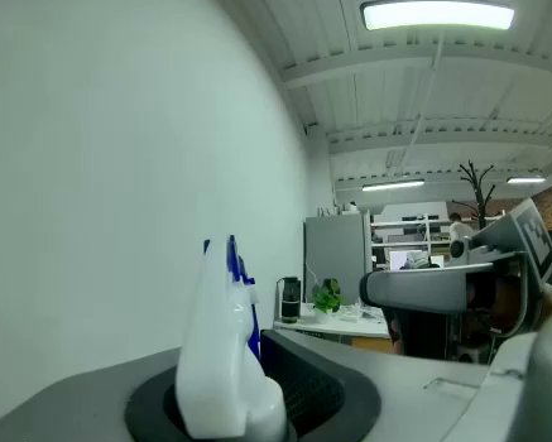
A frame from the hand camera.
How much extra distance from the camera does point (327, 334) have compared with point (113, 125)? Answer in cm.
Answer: 56
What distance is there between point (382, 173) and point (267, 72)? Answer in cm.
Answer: 325
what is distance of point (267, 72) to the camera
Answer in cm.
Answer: 127
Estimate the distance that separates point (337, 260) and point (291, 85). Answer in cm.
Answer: 159
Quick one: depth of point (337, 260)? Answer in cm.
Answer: 153
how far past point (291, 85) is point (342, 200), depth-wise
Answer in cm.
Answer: 248
